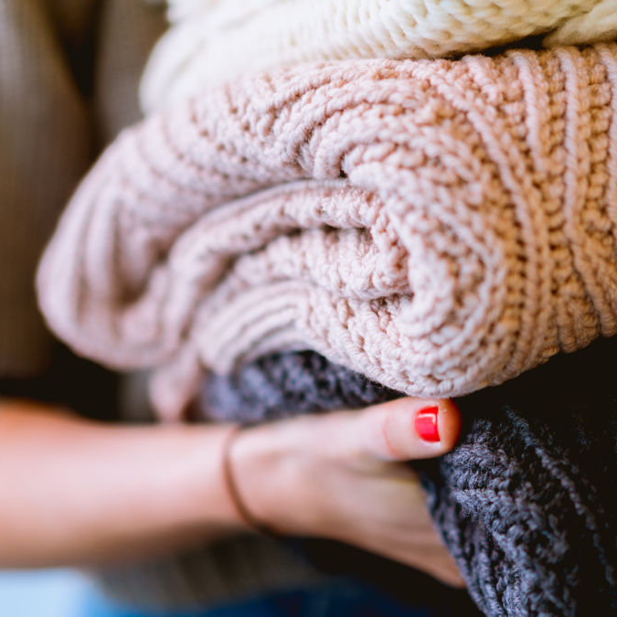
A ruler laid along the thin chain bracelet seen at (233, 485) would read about 5.7 cm.
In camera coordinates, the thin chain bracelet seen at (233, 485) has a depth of 46.7 cm.
